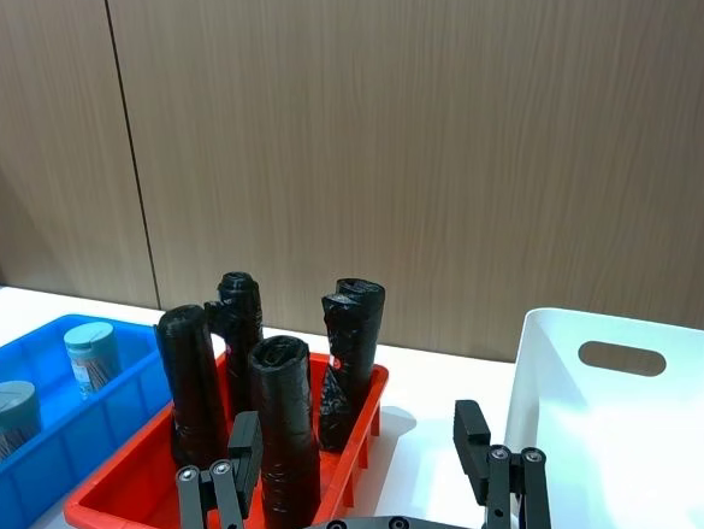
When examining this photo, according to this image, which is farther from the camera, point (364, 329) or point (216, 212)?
point (216, 212)

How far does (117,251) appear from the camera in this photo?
752mm

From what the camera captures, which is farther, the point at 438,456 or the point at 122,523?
the point at 438,456

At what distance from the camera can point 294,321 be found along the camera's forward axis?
69.7 cm

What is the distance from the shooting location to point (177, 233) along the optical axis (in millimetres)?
705

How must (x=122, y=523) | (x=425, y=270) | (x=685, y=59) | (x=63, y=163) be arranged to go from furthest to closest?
(x=63, y=163)
(x=425, y=270)
(x=685, y=59)
(x=122, y=523)

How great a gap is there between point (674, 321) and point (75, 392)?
70.1 centimetres

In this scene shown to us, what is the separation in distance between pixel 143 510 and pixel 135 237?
0.46 meters

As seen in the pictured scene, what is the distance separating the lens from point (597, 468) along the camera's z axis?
17.50 inches

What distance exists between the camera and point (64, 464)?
0.41 metres

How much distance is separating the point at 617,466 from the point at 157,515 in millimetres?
420

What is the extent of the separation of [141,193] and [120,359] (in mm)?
258

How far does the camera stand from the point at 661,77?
0.47 metres

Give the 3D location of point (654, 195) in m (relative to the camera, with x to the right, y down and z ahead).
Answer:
(0.319, -0.072, 0.501)

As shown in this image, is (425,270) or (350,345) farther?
(425,270)

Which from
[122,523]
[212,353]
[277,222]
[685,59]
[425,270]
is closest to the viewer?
[122,523]

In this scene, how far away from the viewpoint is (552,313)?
0.49 meters

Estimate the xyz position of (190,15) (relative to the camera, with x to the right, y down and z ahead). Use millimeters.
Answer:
(-200, -310, 587)

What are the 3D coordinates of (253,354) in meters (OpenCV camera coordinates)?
(-0.068, 0.062, 0.326)

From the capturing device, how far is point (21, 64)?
2.234 feet

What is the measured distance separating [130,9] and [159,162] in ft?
0.64

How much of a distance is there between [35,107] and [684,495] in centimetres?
92.8

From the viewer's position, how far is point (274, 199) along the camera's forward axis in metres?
0.64
